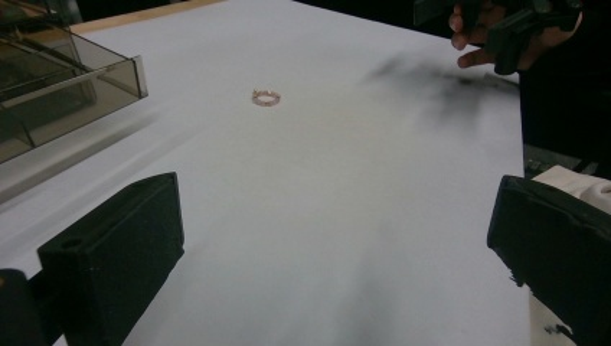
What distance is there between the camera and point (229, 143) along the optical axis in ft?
0.822

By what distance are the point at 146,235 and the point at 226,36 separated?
1.356 feet

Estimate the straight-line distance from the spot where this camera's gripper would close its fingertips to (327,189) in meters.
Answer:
0.111

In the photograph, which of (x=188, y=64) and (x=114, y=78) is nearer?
(x=114, y=78)

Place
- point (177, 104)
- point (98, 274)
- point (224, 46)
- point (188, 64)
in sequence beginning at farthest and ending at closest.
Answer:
point (224, 46)
point (188, 64)
point (177, 104)
point (98, 274)

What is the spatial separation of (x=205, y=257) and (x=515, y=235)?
0.147m

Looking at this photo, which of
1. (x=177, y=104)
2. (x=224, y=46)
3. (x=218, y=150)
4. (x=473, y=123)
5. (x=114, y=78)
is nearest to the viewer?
(x=114, y=78)

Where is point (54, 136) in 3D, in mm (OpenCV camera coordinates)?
(-148, -22, 182)

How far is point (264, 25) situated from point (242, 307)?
0.436 meters

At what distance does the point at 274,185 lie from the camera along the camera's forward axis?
8.71 inches

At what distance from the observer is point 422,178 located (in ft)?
0.807

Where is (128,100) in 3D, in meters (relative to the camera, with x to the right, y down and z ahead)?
(-0.124, -0.051, 0.219)

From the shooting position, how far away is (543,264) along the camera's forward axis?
0.228ft

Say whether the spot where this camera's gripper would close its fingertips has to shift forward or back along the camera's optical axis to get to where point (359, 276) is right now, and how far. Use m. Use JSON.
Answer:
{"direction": "forward", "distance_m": 0.062}

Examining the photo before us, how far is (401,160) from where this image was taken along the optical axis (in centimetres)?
26.0

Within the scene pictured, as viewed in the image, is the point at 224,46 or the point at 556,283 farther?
the point at 224,46

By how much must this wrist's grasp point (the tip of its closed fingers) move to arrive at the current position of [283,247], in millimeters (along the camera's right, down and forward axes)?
(-23, 36, 70)

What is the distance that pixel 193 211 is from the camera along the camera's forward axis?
19.5 cm

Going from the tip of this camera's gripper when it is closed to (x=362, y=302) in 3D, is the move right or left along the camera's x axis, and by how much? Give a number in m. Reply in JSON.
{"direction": "right", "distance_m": 0.020}

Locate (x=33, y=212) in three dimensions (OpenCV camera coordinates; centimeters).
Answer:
(-15.8, 2.3, 18.0)

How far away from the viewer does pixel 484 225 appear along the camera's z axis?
8.52 inches

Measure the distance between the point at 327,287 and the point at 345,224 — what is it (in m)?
0.047

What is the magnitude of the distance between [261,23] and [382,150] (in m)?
0.326

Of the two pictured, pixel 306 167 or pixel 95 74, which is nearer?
pixel 95 74

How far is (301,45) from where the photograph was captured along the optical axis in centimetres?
42.8

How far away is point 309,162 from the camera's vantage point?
0.245 metres

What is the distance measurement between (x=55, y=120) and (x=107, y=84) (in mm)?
37
